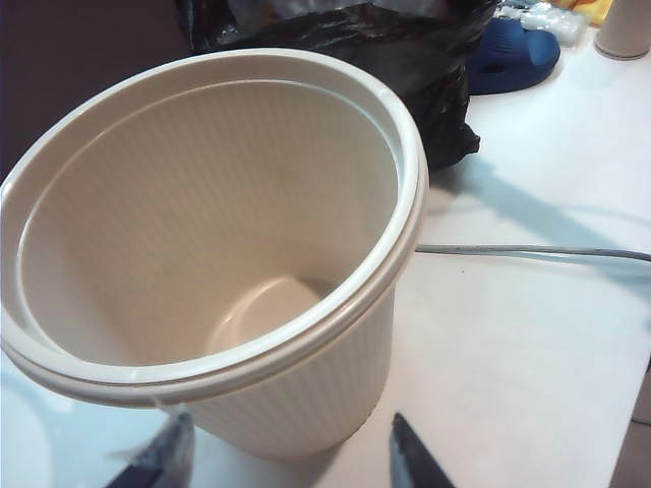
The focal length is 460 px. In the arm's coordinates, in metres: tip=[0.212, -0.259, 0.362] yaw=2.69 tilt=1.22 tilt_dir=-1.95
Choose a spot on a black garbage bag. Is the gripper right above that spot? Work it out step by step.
Black garbage bag: pixel (417, 51)
Going straight down, the gripper lands: below the picture
Error right in the picture: about 0.053 m
Error up in the picture: about 0.337 m
Picture right, in the arm's axes = (cos(yaw), sin(yaw)) = (cos(2.69), sin(2.69)) = (-0.900, 0.436)
Picture up, in the arm's axes = (-sin(yaw), cos(yaw)) = (-0.436, -0.900)
Move = error right * picture right + error up * picture up = 0.053 * (-0.900, 0.436) + 0.337 * (-0.436, -0.900) = (-0.195, -0.280) m
New position = tip + move = (0.212, -0.259) + (-0.195, -0.280) = (0.017, -0.539) m
Distance to move = sqrt((-0.195)^2 + (-0.280)^2) = 0.341 m
Lined up (within 0.02 m)? 0.341 >= 0.02, so no
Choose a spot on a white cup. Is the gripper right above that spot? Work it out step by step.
White cup: pixel (211, 226)
Going straight down, the gripper lands: below the picture
Error right in the picture: about -0.143 m
Error up in the picture: about 0.247 m
Picture right, in the arm's axes = (cos(yaw), sin(yaw)) = (cos(2.69), sin(2.69)) = (-0.900, 0.436)
Picture up, in the arm's axes = (-sin(yaw), cos(yaw)) = (-0.436, -0.900)
Move = error right * picture right + error up * picture up = -0.143 * (-0.900, 0.436) + 0.247 * (-0.436, -0.900) = (0.021, -0.285) m
New position = tip + move = (0.212, -0.259) + (0.021, -0.285) = (0.233, -0.544) m
Distance to move = sqrt(0.021^2 + (-0.285)^2) = 0.286 m
Lined up (within 0.02 m)? 0.286 >= 0.02, so no
